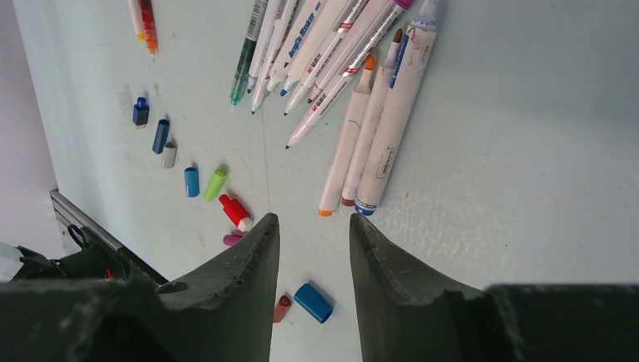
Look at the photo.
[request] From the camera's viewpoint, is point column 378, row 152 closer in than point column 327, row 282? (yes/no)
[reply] Yes
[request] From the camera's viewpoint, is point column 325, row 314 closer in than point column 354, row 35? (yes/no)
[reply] No
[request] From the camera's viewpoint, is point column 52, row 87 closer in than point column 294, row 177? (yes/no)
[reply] No
